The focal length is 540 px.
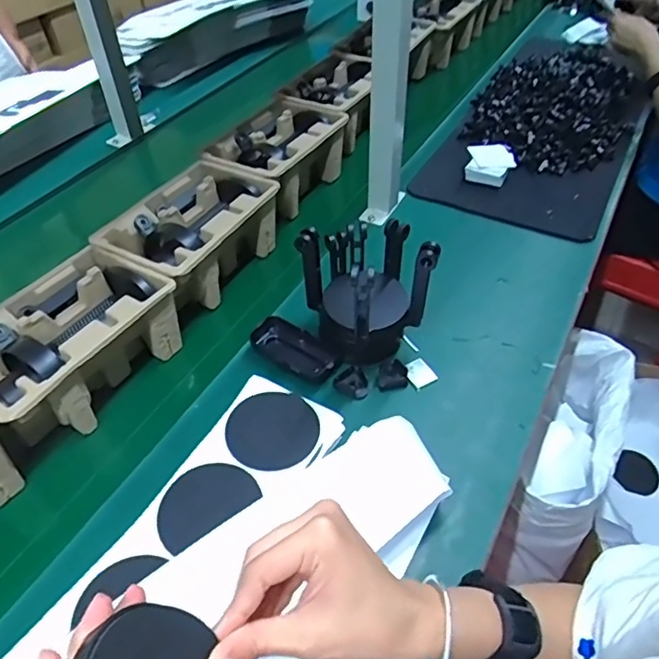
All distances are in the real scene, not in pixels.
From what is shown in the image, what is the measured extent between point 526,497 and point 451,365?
0.809ft

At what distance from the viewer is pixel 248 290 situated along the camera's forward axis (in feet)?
2.627

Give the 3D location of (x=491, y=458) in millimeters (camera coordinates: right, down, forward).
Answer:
(165, 132, 557)

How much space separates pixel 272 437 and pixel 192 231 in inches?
11.59

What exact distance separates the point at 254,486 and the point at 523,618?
26.0cm

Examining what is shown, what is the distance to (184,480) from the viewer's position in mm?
524

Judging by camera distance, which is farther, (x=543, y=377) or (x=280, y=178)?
(x=280, y=178)

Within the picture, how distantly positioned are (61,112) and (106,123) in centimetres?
8.1

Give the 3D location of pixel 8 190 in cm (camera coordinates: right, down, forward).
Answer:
(-59.3, -25.7, 100.5)

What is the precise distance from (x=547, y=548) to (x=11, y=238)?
156.8 centimetres

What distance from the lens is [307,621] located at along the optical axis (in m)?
0.276

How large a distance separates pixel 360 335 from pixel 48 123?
0.800m

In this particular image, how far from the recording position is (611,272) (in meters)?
1.234

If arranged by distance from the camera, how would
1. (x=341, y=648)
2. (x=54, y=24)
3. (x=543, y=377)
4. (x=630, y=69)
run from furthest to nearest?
(x=54, y=24), (x=630, y=69), (x=543, y=377), (x=341, y=648)

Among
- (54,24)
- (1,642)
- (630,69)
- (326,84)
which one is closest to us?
(1,642)

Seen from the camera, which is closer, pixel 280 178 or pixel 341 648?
pixel 341 648

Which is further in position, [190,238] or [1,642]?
[190,238]

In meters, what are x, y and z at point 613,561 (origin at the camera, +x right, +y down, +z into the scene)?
(0.206, 0.168, 0.394)

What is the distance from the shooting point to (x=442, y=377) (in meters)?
0.641

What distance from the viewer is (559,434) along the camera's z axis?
2.788 ft

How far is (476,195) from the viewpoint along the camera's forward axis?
92.2cm

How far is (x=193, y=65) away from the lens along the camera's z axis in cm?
128.1

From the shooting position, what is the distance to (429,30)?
1182mm
